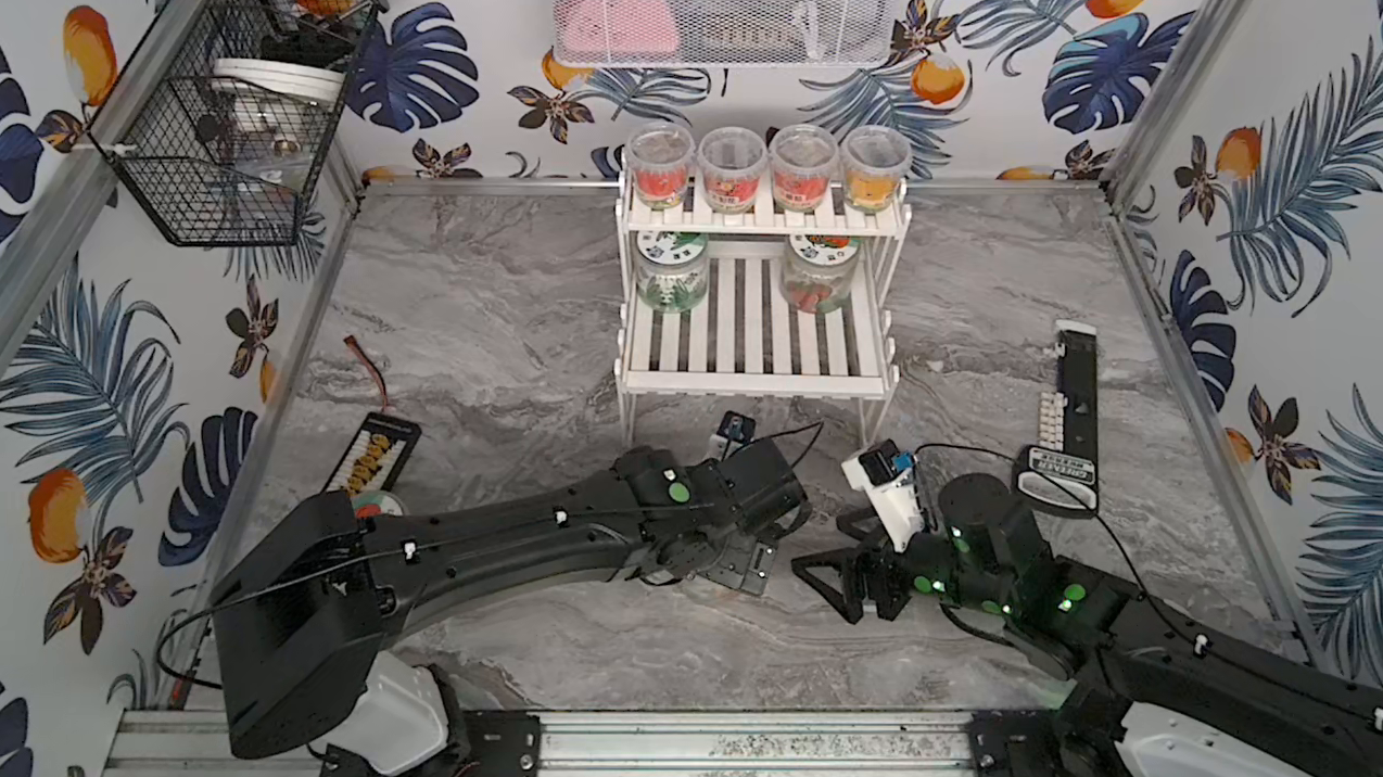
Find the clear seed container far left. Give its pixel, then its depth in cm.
(659, 157), 79.5 cm
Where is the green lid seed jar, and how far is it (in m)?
(672, 265), 0.872 m
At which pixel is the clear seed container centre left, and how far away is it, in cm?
(732, 160), 79.1 cm
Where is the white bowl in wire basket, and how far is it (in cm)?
(237, 83), 79.7 cm
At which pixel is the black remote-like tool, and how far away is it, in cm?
(1062, 472), 93.4 cm
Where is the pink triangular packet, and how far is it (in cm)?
(626, 14), 88.7 cm
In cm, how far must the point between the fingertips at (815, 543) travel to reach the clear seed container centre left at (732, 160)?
39.0
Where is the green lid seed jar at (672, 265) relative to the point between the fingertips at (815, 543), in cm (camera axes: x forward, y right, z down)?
6.3, -14.5, -27.8
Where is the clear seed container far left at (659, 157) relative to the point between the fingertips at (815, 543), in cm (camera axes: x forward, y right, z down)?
-1.4, -15.5, -38.3
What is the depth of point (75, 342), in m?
0.72
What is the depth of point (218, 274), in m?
0.96
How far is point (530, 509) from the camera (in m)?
0.52
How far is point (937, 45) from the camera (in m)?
1.09
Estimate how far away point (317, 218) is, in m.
1.20
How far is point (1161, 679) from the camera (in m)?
0.56
